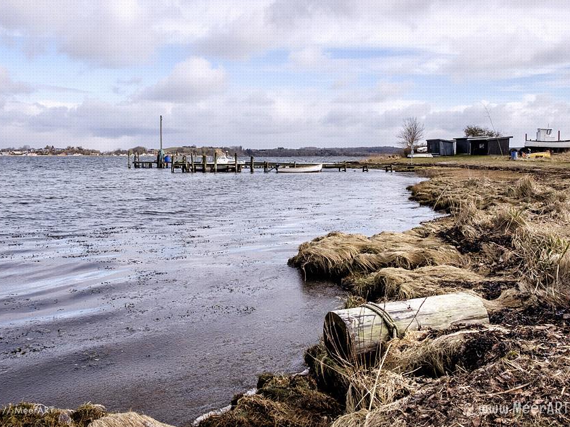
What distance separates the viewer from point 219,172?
62862 mm

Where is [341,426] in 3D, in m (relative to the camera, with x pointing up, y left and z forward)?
(-1.53, -0.41, 3.45)

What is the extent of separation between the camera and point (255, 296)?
8.30 m

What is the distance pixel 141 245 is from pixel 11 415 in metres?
9.32

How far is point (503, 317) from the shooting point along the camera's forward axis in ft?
17.2

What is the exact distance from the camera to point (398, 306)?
502cm

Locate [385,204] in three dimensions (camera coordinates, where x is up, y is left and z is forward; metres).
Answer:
(0.42, -4.80, 23.14)

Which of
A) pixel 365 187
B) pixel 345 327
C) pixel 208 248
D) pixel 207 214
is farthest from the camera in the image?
pixel 365 187

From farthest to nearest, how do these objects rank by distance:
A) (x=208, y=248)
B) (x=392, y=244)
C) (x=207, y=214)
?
(x=207, y=214)
(x=208, y=248)
(x=392, y=244)

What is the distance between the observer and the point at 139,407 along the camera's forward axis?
15.1 feet

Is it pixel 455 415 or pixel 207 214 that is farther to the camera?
pixel 207 214

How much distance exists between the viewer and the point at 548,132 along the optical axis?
63.7 meters

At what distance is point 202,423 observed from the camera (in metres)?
4.03

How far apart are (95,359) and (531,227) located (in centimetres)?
755

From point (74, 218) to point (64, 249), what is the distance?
6.86 m

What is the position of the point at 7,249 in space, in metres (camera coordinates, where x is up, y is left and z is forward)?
(-0.92, 7.11, 12.34)

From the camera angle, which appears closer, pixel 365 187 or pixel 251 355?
pixel 251 355

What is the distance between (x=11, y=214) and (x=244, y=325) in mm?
17011

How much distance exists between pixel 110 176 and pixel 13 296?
5262cm

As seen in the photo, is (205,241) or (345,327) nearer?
(345,327)

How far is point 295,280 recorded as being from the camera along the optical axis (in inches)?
364

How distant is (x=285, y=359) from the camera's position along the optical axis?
5.65m

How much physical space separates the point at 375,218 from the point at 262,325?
1211 centimetres
